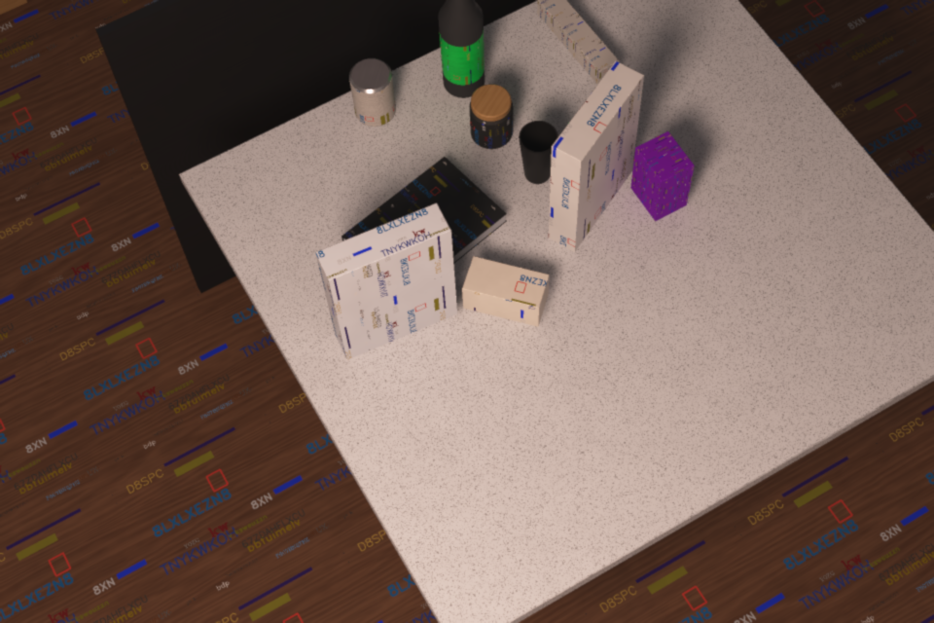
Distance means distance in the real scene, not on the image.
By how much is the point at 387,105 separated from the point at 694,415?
2.510ft

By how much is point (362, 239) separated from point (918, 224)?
0.98 m

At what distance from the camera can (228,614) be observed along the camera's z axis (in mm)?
3184

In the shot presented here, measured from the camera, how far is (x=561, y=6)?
276.2 cm

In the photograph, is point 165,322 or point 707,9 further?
point 165,322

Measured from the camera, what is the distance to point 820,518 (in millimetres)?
3243

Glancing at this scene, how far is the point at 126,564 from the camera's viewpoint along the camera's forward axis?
3241 mm

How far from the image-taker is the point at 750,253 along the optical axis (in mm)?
2564

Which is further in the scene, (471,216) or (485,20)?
(485,20)

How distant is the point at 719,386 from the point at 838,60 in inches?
63.63

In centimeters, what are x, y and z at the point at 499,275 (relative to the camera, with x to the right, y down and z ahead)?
(5.3, -5.8, 247.9)

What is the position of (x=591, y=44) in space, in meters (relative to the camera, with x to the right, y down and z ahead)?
(0.223, -0.480, 2.721)

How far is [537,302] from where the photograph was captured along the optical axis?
8.055ft

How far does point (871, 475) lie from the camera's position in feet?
10.78

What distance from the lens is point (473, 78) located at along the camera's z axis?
2682mm

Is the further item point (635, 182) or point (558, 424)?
point (635, 182)

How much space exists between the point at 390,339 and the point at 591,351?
1.085 ft
